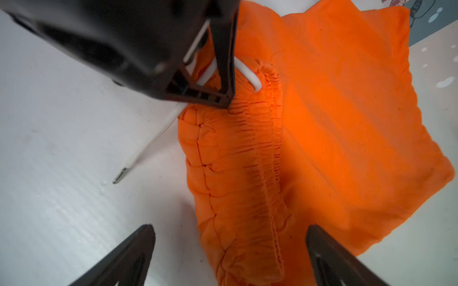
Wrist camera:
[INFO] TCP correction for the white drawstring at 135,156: 2.9 inches left, then 0.9 inches up
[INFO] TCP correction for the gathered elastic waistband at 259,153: 0.9 inches right, then 0.9 inches up
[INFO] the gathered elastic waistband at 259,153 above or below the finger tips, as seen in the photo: above
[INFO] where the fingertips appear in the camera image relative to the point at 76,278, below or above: above
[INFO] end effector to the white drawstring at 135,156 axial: 1.8 inches
